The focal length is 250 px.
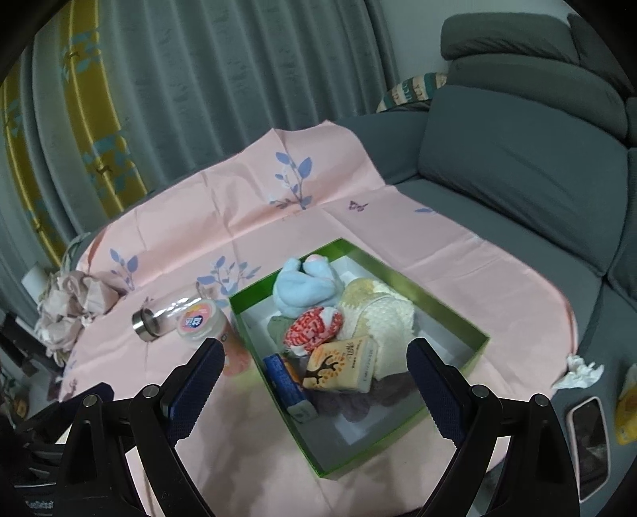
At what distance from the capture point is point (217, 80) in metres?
0.75

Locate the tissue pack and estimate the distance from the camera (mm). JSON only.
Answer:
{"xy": [342, 368], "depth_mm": 212}

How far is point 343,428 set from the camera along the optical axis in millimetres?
226

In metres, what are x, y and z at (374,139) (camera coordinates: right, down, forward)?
(0.182, -0.419, 0.681)

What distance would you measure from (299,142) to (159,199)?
43.8 cm

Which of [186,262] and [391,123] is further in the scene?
[391,123]

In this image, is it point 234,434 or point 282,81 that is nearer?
point 234,434

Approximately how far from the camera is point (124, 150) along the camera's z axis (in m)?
0.73

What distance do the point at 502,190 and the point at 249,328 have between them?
62.9 centimetres

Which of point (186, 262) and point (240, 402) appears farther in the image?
point (186, 262)

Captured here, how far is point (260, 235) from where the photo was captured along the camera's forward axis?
601 mm

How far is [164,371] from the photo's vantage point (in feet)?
1.12

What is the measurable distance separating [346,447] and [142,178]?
120.3 cm

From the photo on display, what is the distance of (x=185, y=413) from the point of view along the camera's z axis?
0.219 ft

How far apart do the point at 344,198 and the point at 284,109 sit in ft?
2.15

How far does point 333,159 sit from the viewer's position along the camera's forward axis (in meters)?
0.65

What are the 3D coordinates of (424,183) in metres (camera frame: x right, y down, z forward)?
(0.338, -0.280, 0.684)

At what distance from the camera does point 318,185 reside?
2.133 feet

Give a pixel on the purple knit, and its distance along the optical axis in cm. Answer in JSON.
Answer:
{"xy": [370, 398], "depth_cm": 24.3}
